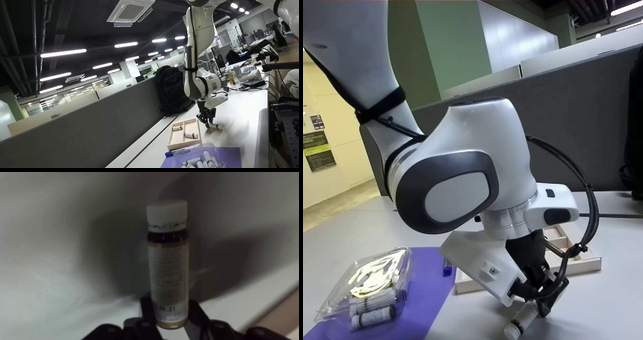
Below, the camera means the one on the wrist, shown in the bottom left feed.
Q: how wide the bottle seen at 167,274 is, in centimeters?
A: 2.4 centimeters
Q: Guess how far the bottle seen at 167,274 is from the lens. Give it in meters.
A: 0.135 meters
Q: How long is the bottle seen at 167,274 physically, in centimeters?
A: 7.7 centimeters
